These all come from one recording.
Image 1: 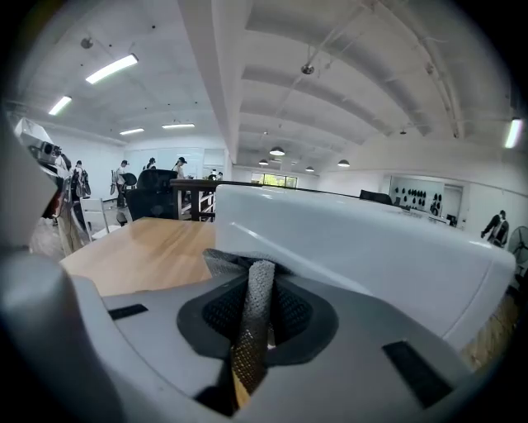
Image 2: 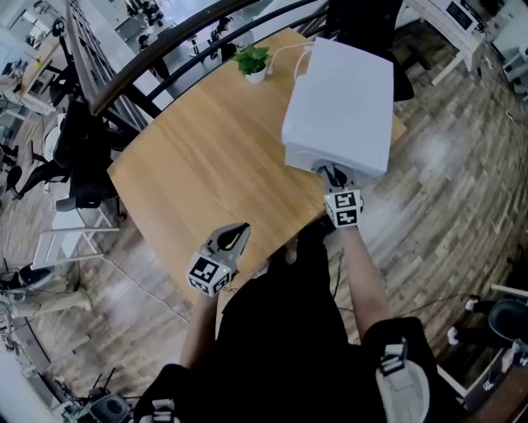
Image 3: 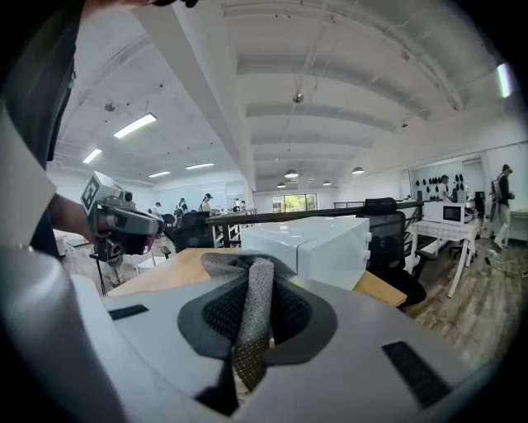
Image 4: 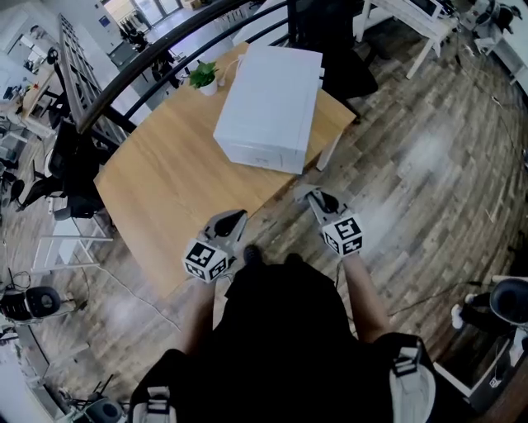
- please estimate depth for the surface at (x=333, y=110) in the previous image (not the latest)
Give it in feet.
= 9.1
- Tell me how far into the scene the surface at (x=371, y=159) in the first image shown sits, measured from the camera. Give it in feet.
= 13.4
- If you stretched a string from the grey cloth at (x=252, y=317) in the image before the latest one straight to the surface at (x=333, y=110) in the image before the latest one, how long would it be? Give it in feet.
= 14.8
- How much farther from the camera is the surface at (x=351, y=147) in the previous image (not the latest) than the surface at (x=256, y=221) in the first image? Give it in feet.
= 14.3
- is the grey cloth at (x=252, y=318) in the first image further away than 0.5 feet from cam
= Nope.
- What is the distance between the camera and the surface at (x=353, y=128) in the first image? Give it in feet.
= 11.8
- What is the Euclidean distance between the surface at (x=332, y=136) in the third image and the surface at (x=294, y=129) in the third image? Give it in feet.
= 5.3
